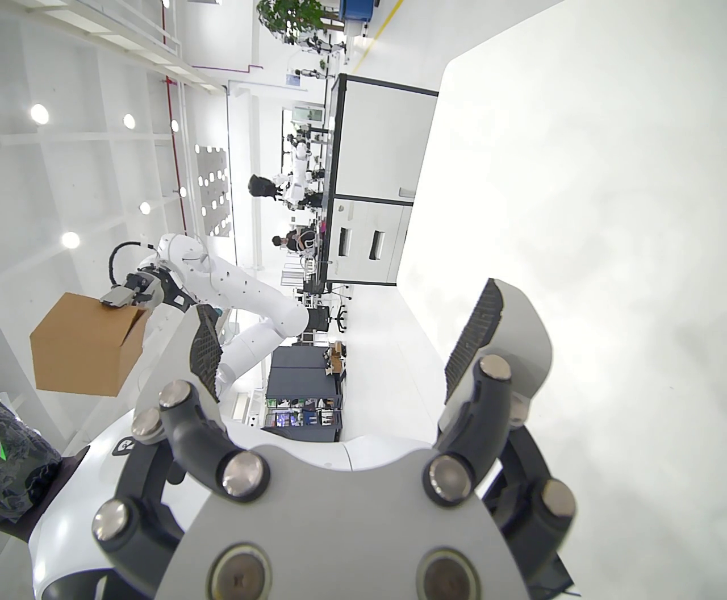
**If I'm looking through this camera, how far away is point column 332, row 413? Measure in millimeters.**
4582 millimeters

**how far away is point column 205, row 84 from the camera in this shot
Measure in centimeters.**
580.8 centimeters

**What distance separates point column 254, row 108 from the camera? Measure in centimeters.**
628.2 centimeters

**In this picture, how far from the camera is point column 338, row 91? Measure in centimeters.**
82.9 centimeters

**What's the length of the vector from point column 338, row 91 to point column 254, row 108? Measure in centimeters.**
691.2 centimeters

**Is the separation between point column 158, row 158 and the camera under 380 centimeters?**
no

